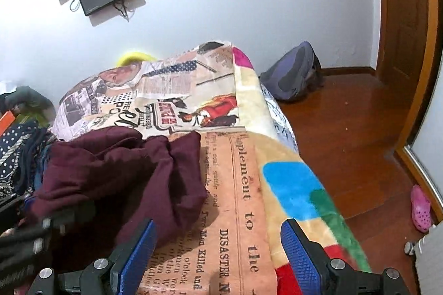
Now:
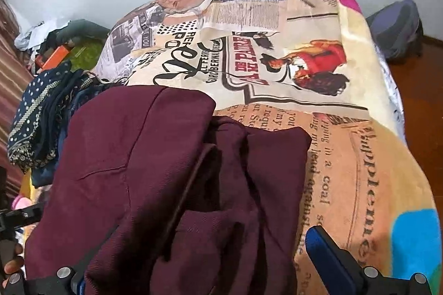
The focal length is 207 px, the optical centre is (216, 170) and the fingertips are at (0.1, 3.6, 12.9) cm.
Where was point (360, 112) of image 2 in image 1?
[239, 129]
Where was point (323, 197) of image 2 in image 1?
[215, 163]
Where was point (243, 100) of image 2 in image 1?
[168, 133]
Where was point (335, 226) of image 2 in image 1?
[224, 173]
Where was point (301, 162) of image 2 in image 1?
[198, 147]
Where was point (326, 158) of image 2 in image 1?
[214, 148]
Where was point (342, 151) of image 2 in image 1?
[222, 144]
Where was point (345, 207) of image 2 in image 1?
[227, 164]
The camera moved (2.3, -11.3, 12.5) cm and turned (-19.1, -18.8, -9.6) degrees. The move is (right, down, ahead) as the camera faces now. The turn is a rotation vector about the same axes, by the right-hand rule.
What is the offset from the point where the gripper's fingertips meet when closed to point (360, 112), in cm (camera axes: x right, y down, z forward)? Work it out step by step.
Match in image 1: (239, 129)
Lens distortion: too large to triangulate
Depth ~ 17.7 cm
Right of the camera ~ 15.4 cm
Down from the camera ~ -6.2 cm
Offset = (right, down, depth) - fingertips = (15.4, -6.2, 17.7) - (0.1, 3.6, 12.9) = (15.3, -9.8, 4.8) cm
Between the fingers? no
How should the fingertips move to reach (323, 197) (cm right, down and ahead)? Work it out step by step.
Match in image 1: (215, 163)
Lens distortion: noticeable, but triangulation still works here
Corrected for the turn = (215, 163) rotated by (19.1, 18.8, 9.6) degrees = (296, 94)
Disparity in y = 94 - 197 = -103 px
Pixels from centre = 94 - 170 = -76 px
Depth = (focal length * move down - pixels from centre * move ahead) / disparity = (207 * (-11.3) - (-76) * 12.5) / (-103) = (-2339.1 - (-950)) / (-103) = -1389.1 / (-103) = 13.5 cm
Right of the camera ~ 7.8 cm
Down from the camera ~ 2.0 cm
Offset = (right, down, depth) - fingertips = (7.8, 2.0, 13.5) - (0.1, 3.6, 12.9) = (7.7, -1.6, 0.6) cm
Between the fingers? no
